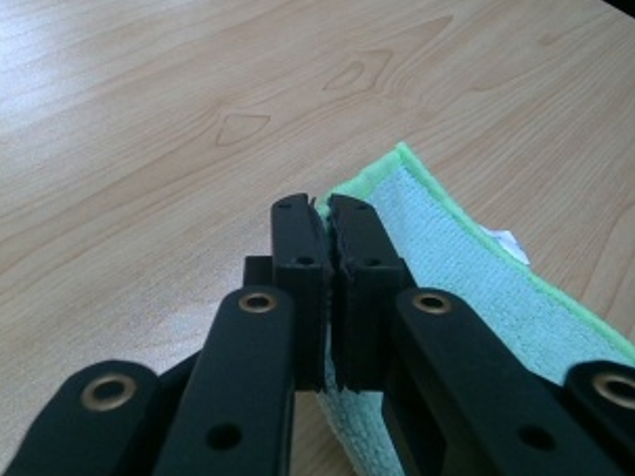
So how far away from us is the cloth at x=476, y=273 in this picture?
18.1 centimeters
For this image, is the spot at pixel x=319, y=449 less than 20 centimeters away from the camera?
Yes
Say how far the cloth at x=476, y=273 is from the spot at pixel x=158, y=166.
13.2 centimeters
